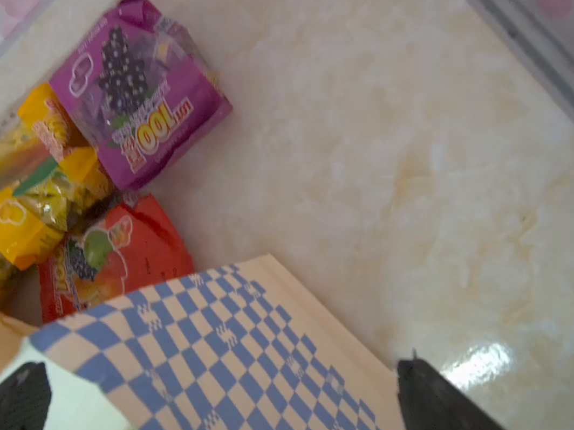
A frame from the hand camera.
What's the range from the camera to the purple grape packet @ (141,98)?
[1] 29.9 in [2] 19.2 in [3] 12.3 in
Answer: 3
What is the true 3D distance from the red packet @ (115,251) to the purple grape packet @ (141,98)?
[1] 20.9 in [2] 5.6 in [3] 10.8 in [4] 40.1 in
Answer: 2
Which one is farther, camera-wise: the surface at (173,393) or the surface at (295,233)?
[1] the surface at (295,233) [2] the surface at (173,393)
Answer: 1
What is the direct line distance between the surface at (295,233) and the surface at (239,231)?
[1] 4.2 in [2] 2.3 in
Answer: 2
